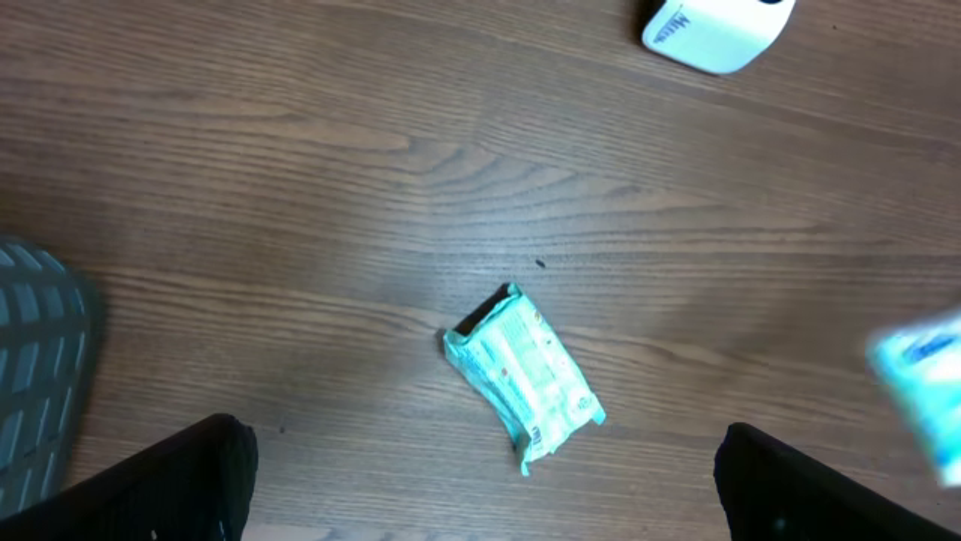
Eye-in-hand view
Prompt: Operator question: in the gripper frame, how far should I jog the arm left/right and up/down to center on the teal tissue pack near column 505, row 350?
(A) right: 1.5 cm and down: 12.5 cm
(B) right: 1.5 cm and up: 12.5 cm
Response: (A)

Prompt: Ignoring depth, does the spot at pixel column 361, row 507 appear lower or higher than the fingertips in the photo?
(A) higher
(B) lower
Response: (B)

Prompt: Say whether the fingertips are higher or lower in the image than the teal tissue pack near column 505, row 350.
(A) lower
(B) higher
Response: (A)

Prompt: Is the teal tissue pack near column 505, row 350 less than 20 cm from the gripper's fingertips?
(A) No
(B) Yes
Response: (A)

